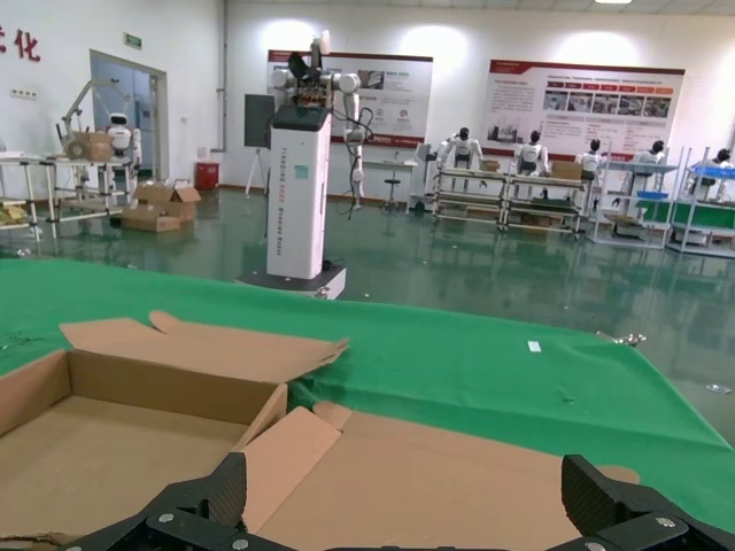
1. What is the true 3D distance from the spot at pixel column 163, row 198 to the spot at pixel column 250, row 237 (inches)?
Roughly 45.7 in.
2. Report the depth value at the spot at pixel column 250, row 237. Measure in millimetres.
Roughly 4779 mm.
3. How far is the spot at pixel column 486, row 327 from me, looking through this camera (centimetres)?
Roughly 75.4 cm.
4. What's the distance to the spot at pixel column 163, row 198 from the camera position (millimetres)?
Roughly 5003 mm.
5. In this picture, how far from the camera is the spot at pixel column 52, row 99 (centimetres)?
Roughly 483.8 cm.
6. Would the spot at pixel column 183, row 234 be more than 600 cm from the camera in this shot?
No.
